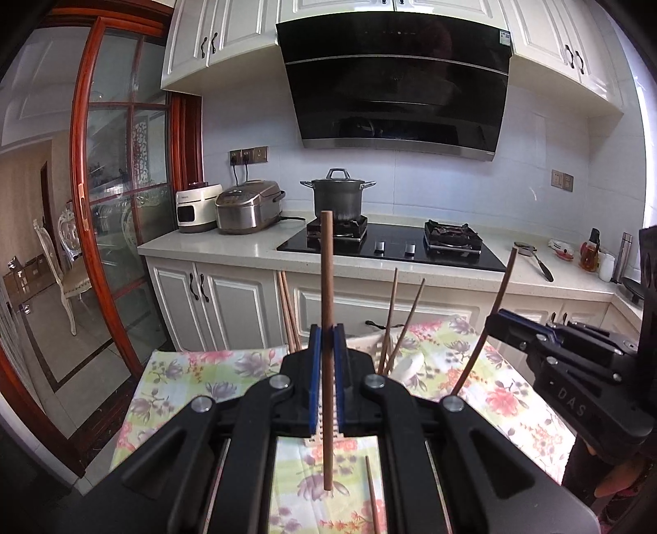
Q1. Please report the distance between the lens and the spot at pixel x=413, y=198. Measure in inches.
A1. 45.9

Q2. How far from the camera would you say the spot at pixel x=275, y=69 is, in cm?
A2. 95.1

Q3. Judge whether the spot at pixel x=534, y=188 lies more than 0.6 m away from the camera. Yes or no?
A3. Yes

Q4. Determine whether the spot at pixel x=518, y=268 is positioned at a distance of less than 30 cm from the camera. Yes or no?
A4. No

